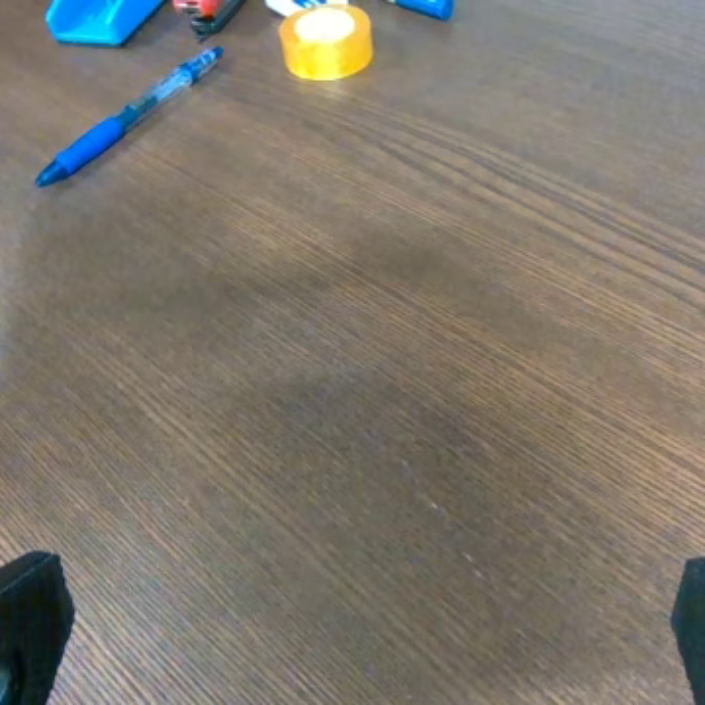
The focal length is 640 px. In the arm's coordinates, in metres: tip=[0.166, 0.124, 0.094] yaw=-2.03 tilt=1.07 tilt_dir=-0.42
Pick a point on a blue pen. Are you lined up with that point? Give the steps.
Blue pen: at (116, 126)
Where the gripper would land if it went straight down: (404, 697)
Error right in the picture ≈ -0.153 m
Error up in the picture ≈ 0.281 m
Picture right, in the arm's axes = (cos(yaw), sin(yaw)) = (cos(-2.03), sin(-2.03)) = (-0.443, -0.896)
Picture up, in the arm's axes = (-sin(yaw), cos(yaw)) = (0.896, -0.443)
Move = error right · picture right + error up · picture up = -0.153 · (-0.443, -0.896) + 0.281 · (0.896, -0.443) = (0.320, 0.013) m
Goal = tip + move = (0.166, 0.124) + (0.320, 0.013) = (0.486, 0.137) m
Distance to move = √(0.320² + 0.013²) = 0.320 m
Lined up (within 0.02 m)? 0.320 ≥ 0.02, so no
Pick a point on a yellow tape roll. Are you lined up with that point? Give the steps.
Yellow tape roll: at (326, 32)
Where the gripper would land if it went straight down: (404, 697)
Error right in the picture ≈ -0.038 m
Error up in the picture ≈ 0.345 m
Picture right, in the arm's axes = (cos(yaw), sin(yaw)) = (cos(-2.03), sin(-2.03)) = (-0.443, -0.896)
Picture up, in the arm's axes = (-sin(yaw), cos(yaw)) = (0.896, -0.443)
Move = error right · picture right + error up · picture up = -0.038 · (-0.443, -0.896) + 0.345 · (0.896, -0.443) = (0.326, -0.119) m
Goal = tip + move = (0.166, 0.124) + (0.326, -0.119) = (0.492, 0.005) m
Distance to move = √(0.326² + (-0.119)²) = 0.347 m
Lined up (within 0.02 m)? 0.347 ≥ 0.02, so no
